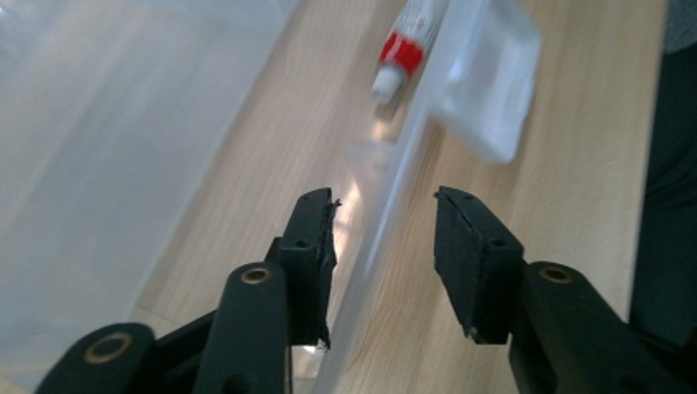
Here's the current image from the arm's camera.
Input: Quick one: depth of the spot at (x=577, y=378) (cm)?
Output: Approximately 4.9 centimetres
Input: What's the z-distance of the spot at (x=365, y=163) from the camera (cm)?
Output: Approximately 21.7 centimetres
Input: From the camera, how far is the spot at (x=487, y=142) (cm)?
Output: Approximately 14.2 centimetres
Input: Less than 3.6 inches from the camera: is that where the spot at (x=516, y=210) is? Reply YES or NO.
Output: NO
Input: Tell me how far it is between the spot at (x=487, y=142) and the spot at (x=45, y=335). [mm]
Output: Approximately 271 millimetres
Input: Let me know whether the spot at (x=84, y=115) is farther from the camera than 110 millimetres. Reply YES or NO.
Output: YES
